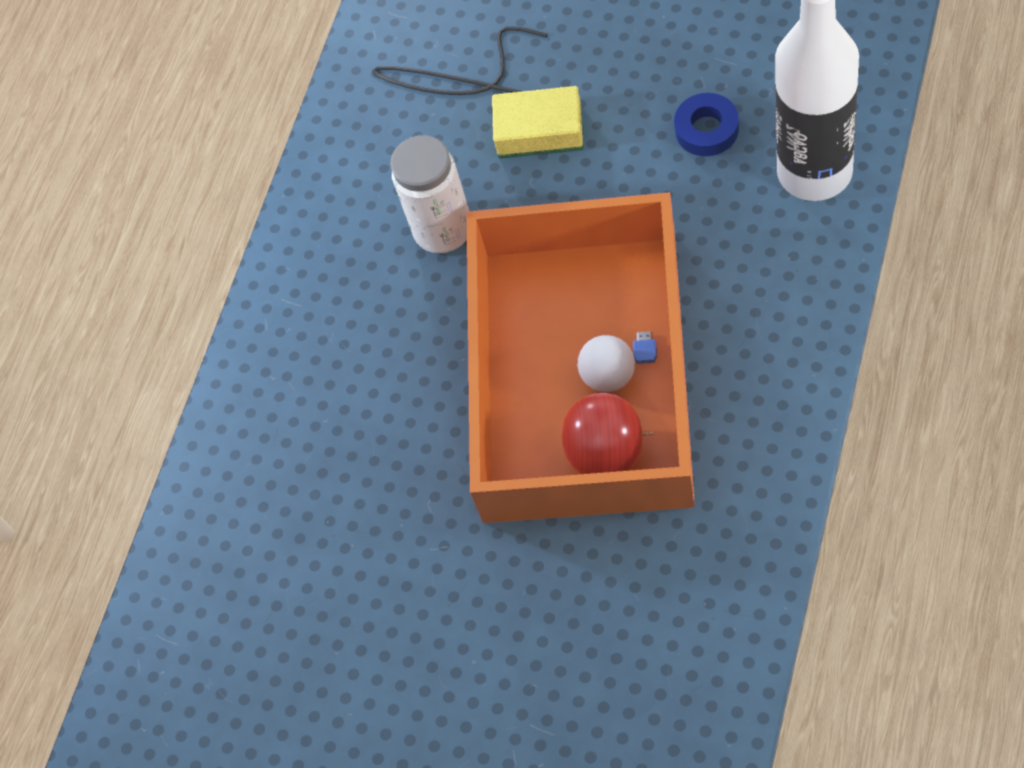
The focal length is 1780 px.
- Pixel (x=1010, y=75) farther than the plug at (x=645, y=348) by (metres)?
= 1.21
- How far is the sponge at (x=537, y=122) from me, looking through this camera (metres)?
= 1.84
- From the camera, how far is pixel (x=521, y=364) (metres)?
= 1.75
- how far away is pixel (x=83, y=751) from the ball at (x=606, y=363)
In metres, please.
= 0.60
